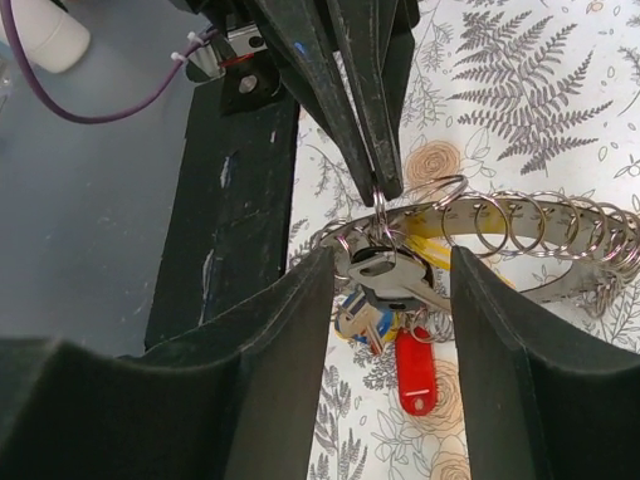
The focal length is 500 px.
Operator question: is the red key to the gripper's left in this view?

no

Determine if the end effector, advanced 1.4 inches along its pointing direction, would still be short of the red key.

no

